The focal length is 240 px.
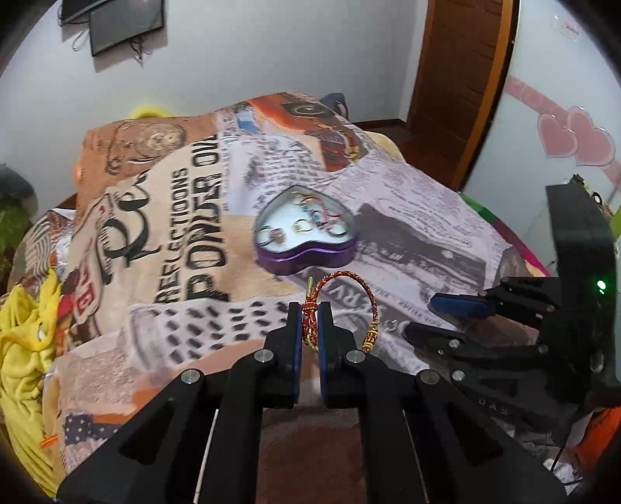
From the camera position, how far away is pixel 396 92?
169.4 cm

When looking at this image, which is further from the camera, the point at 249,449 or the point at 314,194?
the point at 314,194

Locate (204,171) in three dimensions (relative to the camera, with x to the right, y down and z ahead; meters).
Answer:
(-0.145, -0.106, 0.288)

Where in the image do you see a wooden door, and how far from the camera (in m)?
(462, 78), 1.163 m

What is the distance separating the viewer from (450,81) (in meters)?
1.28

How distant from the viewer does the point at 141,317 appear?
14.1 centimetres

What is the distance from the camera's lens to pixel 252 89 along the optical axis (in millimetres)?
1161

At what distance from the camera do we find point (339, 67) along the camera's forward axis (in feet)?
4.25

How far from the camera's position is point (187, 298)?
17.1 cm

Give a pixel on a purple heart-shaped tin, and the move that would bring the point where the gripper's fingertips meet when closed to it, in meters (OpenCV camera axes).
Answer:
[307, 256], offset (-0.004, -0.029, 0.090)

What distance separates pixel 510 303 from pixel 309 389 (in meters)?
0.16

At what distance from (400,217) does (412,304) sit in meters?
0.12

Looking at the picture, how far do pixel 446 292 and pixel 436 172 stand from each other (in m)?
1.65

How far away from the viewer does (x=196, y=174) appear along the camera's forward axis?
0.28 m

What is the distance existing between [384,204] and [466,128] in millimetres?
1753

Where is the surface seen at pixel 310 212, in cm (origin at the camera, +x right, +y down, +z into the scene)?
(-0.2, -4.0, 25.3)

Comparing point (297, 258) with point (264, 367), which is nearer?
point (264, 367)

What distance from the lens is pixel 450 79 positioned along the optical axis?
1.27 meters

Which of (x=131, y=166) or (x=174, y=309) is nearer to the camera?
(x=174, y=309)

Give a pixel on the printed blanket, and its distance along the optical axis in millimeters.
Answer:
(175,233), 236 millimeters
